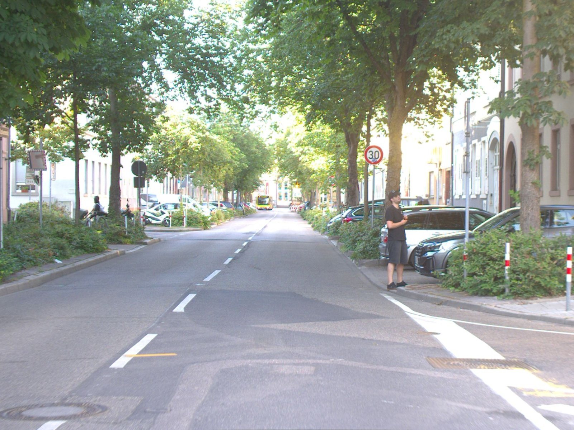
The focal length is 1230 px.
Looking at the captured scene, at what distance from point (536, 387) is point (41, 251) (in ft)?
58.4

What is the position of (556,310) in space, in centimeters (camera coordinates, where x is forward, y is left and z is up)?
(1826, -401, -142)

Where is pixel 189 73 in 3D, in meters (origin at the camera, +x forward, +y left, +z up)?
(47.00, 3.73, 5.37)

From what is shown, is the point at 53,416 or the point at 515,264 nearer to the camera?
the point at 53,416

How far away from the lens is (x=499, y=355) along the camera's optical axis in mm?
13151

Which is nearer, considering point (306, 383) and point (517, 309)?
point (306, 383)

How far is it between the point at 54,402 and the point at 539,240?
40.5 ft

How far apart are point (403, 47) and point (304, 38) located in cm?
757

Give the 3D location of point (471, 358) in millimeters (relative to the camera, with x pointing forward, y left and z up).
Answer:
(12797, -1920, -1487)

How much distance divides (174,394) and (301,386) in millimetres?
1196

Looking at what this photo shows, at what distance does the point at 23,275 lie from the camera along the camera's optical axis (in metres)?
23.5

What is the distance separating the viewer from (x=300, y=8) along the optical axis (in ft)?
109

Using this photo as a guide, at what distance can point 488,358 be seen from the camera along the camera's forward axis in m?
12.8

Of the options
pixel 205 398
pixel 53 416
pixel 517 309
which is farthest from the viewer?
pixel 517 309

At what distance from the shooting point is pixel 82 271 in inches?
1077

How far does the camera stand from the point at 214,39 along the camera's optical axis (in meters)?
47.1

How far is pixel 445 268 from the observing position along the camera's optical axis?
22800 millimetres

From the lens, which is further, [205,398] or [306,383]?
[306,383]

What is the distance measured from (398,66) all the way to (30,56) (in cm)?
1709

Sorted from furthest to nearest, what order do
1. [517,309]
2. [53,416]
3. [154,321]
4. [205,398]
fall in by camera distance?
[517,309] > [154,321] > [205,398] > [53,416]

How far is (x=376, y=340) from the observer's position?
14247mm

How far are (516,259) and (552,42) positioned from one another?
3.67 m

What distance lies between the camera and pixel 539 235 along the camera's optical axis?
66.6 ft
